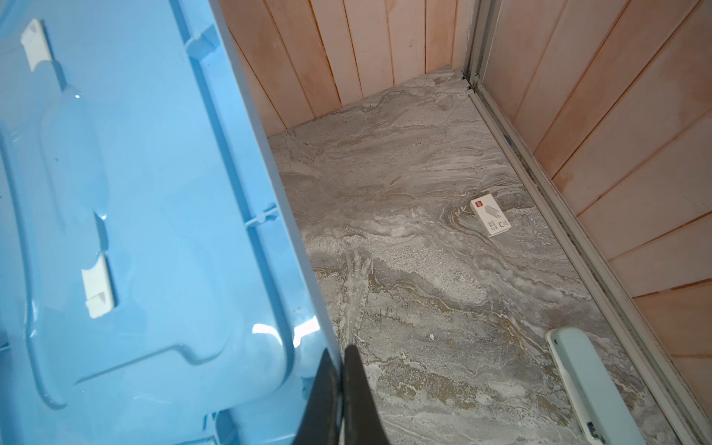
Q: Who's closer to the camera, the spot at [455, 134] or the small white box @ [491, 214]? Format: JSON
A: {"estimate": "small white box @ [491, 214]"}
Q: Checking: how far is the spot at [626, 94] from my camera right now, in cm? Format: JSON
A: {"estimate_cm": 27.5}
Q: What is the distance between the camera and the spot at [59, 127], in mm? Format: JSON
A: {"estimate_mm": 135}
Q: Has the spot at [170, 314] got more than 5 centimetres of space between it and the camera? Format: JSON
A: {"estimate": true}
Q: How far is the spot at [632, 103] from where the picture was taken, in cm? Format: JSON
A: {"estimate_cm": 27.2}
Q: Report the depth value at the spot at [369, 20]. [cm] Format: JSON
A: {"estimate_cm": 43.1}
